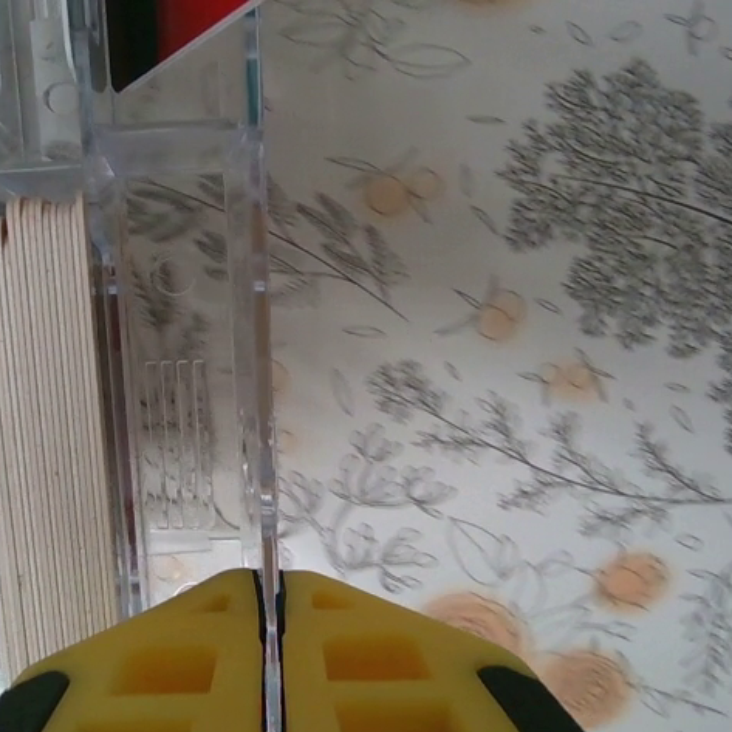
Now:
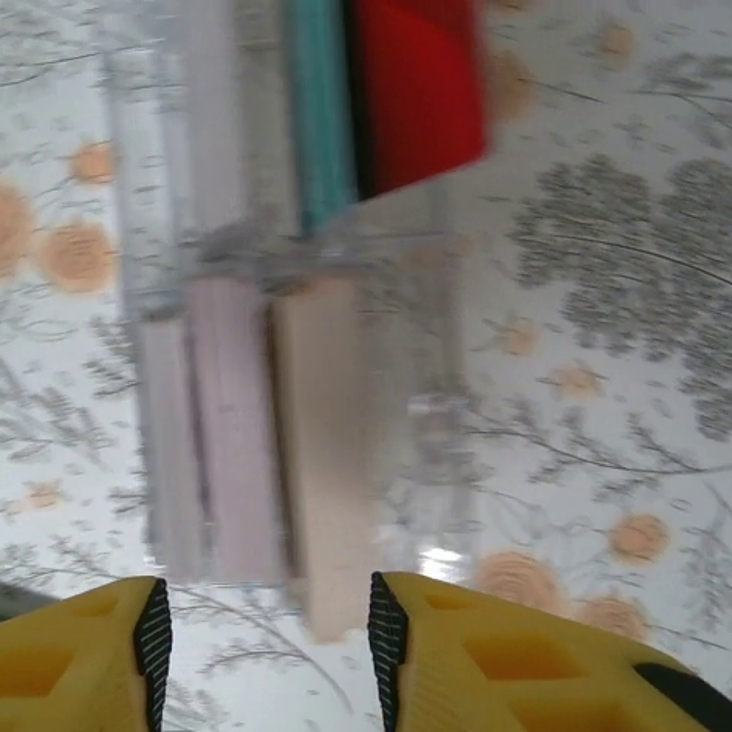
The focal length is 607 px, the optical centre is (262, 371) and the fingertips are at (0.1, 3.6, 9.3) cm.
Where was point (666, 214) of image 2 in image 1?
[721, 152]
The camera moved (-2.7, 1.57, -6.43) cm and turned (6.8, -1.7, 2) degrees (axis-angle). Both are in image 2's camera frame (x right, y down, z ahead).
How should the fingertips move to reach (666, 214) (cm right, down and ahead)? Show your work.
Match in image 1: (721, 152)
Lens distortion: small
With the camera's turn undone = (721, 152) rotated by (-6.8, 1.7, -2) degrees = (726, 211)
Parallax in x = 726 - 666 = 60 px
Pixels from centre = 726 - 262 = 464 px
Depth = (focal length · move right - pixels from centre · move ahead) / parallax = (607 · (-2.7) - 464 · (-6.43)) / 60 = (-1638.9 - (-2983.52)) / 60 = 1344.62 / 60 = 22.4 cm
Right of the camera ≈ 15.1 cm
Down from the camera ≈ -5.8 cm
From the fingertips = (right, down, depth) - fingertips = (15.1, -5.8, 22.4) - (0.1, 3.6, 9.3) = (15.0, -9.4, 13.1) cm
Between the fingers? no
